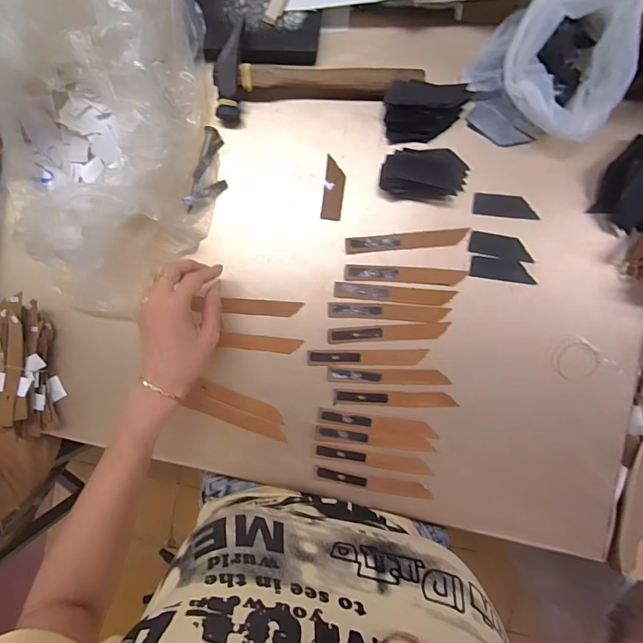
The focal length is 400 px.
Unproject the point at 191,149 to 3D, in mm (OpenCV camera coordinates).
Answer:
(-142, -186, 412)

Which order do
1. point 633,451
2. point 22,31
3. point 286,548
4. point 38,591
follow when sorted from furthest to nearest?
point 633,451, point 22,31, point 38,591, point 286,548

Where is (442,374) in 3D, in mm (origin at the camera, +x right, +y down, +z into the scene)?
(123, 55, 438)

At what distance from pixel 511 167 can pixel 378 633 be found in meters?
0.43

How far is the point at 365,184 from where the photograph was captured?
44.0cm

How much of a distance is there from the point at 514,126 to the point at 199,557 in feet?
1.58

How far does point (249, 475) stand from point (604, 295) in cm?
42.1

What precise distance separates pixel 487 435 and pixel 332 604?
27.3 centimetres

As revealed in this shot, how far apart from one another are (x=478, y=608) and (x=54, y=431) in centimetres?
44.6

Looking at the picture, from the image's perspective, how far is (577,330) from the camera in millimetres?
442

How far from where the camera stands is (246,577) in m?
0.23

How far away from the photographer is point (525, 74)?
1.334ft

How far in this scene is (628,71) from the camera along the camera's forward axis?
0.38 m

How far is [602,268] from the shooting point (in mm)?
446

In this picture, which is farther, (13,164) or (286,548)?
(13,164)

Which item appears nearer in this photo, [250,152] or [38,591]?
[38,591]

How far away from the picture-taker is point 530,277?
44.1 cm

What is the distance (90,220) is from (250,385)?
239mm

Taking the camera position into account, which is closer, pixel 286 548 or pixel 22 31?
pixel 286 548

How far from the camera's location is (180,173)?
1.357 feet

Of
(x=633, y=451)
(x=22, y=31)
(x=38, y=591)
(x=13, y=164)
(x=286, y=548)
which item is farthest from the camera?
(x=633, y=451)

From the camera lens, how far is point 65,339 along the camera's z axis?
442 millimetres

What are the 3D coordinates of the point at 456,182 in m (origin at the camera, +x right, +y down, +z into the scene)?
(0.130, -0.138, 0.416)
